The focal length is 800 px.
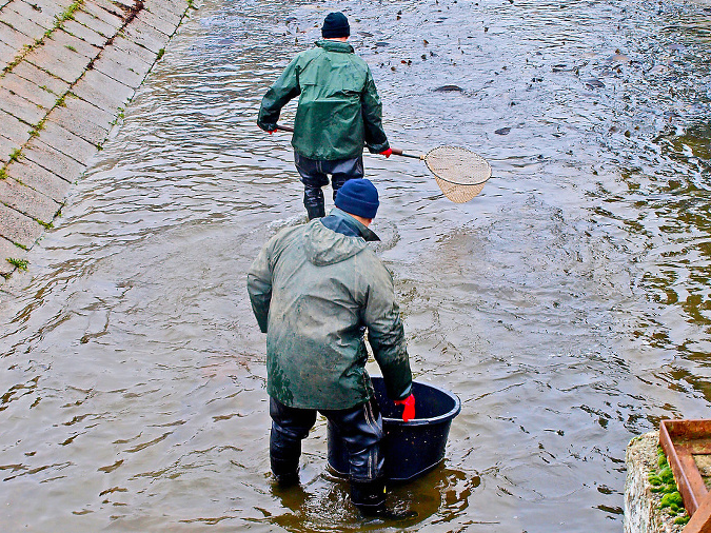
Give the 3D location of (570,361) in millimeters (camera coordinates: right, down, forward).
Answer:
(1639, 727, 6021)

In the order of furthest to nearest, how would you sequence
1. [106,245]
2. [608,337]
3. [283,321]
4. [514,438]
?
1. [106,245]
2. [608,337]
3. [514,438]
4. [283,321]

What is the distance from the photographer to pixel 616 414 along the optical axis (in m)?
5.46

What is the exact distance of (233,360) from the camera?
6.17 m

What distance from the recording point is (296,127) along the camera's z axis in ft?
23.6

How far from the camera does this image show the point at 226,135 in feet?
34.3

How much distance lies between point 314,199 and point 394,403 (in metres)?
2.97

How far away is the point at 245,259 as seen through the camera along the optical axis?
757cm

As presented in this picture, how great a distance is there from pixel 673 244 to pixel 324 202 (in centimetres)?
347

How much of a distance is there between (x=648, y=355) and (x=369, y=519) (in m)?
2.66

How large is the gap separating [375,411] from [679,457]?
5.74 feet

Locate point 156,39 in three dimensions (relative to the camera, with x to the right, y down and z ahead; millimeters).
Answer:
(-3462, -3951, 13928)

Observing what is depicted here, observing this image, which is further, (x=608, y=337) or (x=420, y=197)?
(x=420, y=197)

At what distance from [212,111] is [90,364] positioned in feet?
19.3

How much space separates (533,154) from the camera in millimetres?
9594

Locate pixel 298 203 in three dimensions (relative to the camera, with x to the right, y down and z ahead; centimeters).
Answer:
(-61, -68, 861)

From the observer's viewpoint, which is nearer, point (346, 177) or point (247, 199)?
point (346, 177)

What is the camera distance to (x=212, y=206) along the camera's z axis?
8.60 m

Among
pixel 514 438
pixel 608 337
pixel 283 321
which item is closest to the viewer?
pixel 283 321

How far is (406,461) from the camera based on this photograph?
4.83 metres

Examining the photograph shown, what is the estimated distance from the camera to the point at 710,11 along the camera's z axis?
49.4 ft

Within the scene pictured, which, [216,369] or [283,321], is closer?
[283,321]

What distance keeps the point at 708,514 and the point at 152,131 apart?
9.16m
